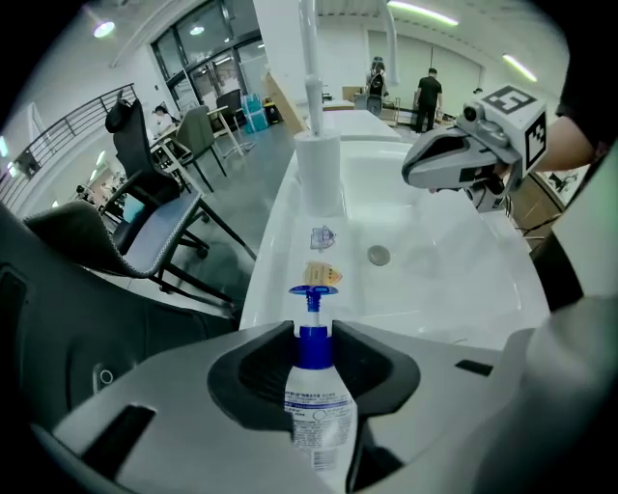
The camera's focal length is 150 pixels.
1. The drain at (379,255) or the blue pump cap at (313,349): which one is nearer the camera?
The blue pump cap.
2. In the actual world, the blue pump cap at (313,349) is how far from the drain at (379,255)? (in cm) No need to be exact. Spell it out.
Thirty centimetres.
3. Find the distance between the point at (351,308) and the camera. (in cm) No need to be exact. Spell it out.
Fifteen centimetres.
